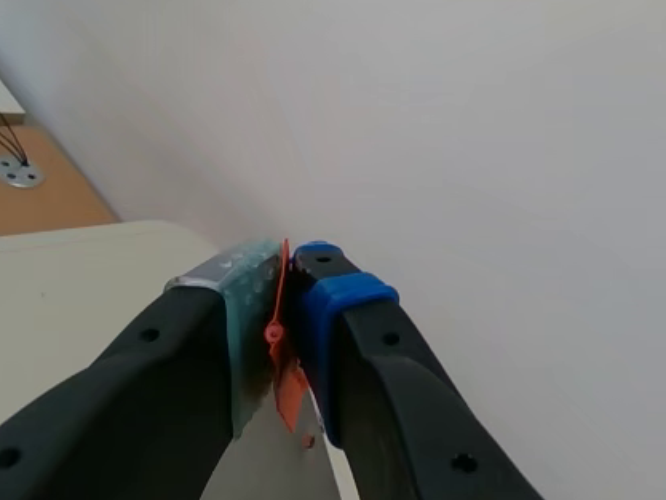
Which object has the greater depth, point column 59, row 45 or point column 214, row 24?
Point column 59, row 45.
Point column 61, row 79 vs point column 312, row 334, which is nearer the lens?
Point column 312, row 334.
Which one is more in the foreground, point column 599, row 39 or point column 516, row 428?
Point column 599, row 39.
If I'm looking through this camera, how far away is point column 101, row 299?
About 0.542 meters.
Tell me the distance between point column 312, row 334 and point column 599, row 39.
About 0.535 meters.
